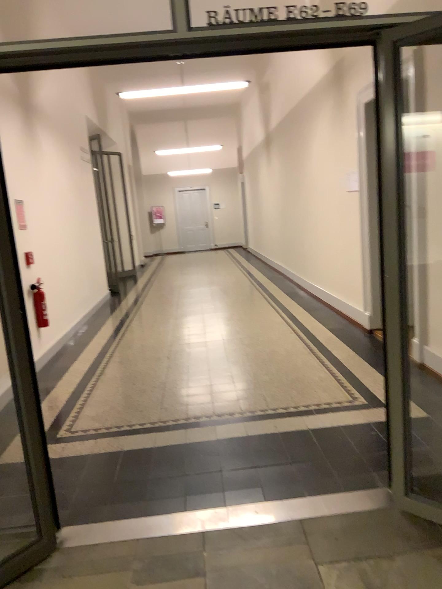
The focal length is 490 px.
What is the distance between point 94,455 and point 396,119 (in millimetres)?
2542

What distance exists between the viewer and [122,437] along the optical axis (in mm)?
3256

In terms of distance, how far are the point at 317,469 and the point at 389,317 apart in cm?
104

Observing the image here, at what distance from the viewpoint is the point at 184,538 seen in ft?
7.26

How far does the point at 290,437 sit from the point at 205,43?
2290 mm

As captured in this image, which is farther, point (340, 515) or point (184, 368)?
point (184, 368)

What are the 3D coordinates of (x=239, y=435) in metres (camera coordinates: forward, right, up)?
(3.19, 0.13, -0.96)

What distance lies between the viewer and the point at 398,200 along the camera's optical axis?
2096 mm

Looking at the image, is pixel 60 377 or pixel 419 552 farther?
pixel 60 377

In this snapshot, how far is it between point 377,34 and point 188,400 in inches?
110

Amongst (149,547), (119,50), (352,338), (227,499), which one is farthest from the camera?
(352,338)

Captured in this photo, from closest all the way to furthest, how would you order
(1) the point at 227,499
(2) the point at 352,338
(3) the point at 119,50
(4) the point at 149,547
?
(3) the point at 119,50 < (4) the point at 149,547 < (1) the point at 227,499 < (2) the point at 352,338

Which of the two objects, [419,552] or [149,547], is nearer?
[419,552]

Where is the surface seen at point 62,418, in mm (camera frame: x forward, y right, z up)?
(3625, -1168, -968)

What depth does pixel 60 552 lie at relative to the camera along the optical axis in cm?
220

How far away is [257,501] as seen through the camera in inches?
96.3

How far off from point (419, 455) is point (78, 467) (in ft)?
6.36

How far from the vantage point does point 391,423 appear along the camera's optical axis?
2.23 metres

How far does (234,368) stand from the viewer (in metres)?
4.48

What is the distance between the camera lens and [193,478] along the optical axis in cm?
272

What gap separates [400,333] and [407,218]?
2.06 metres

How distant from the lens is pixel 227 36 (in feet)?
6.58

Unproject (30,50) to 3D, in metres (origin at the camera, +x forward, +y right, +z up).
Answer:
(1.98, -0.77, 0.96)
